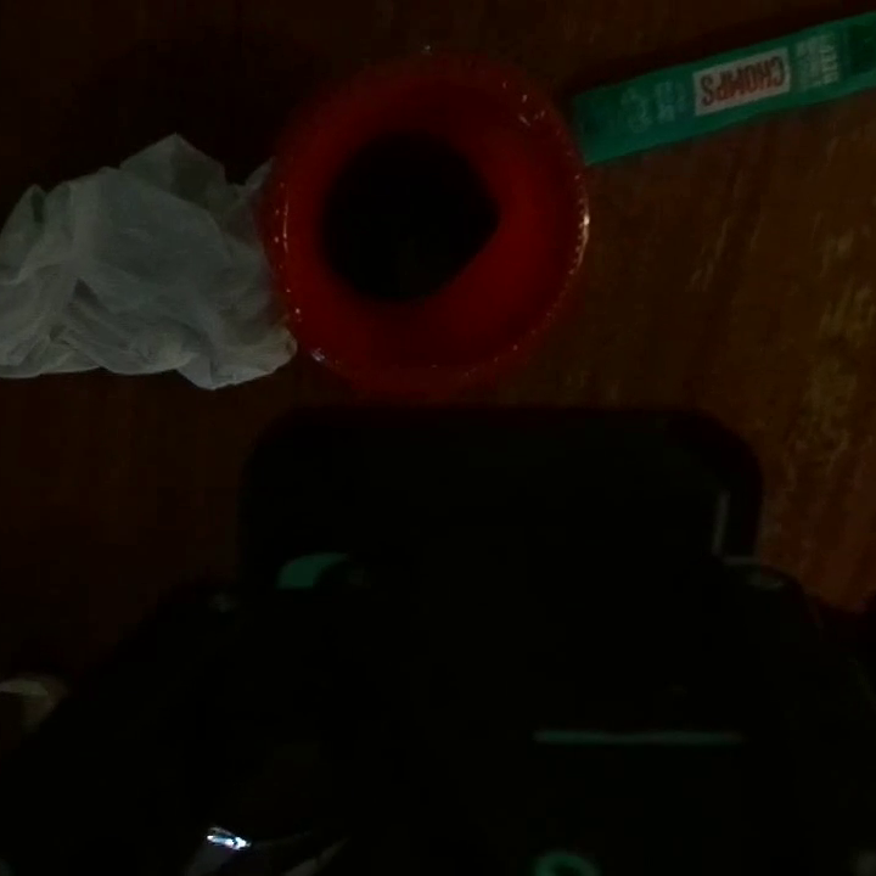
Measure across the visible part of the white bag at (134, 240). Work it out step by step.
True size ≈ 10.5 cm
Edge pixels: (127, 374), (140, 153)
Apparent size = sqrt((140 - 127)^2 + (374 - 153)^2) = 221 px
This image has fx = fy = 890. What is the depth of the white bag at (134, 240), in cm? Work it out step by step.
Distance from the camera = focal length * true size / apparent size = 890 * 10.5 / 221 = 42.3 cm
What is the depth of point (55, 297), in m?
0.424
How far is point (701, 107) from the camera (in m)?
0.420
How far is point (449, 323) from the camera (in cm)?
43.7
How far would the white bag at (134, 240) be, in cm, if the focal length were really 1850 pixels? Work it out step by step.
Distance from the camera = focal length * true size / apparent size = 1850 * 10.5 / 221 = 87.9 cm
